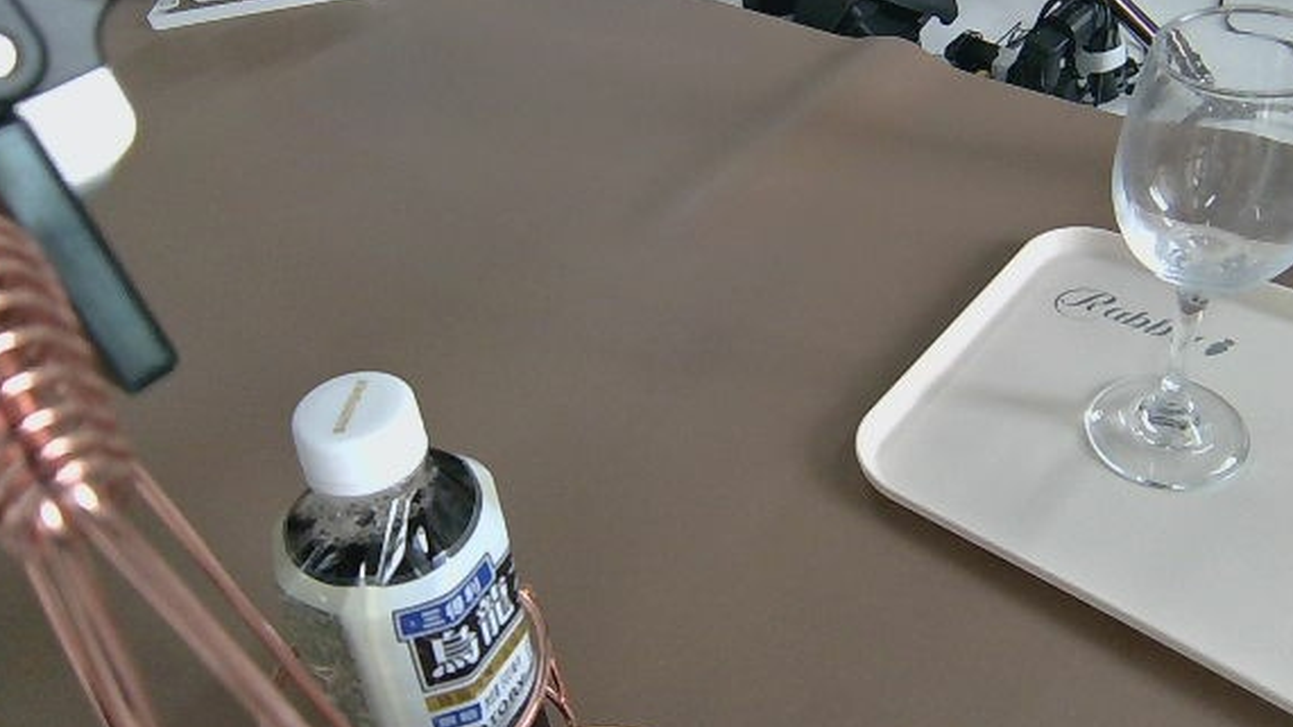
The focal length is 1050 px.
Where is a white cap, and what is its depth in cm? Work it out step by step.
Pixel: (361, 435)
Endpoints: (297, 454), (419, 413)
Span in the image = √((419 - 297)² + (454 - 413)²) = 129 px
Actual span ≈ 3.1 cm
Depth = focal length · actual span / span in the image = 1050 · 3.1 / 129 = 25.2 cm
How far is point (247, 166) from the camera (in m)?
0.80
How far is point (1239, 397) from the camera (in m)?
0.50
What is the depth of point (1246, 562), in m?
0.43
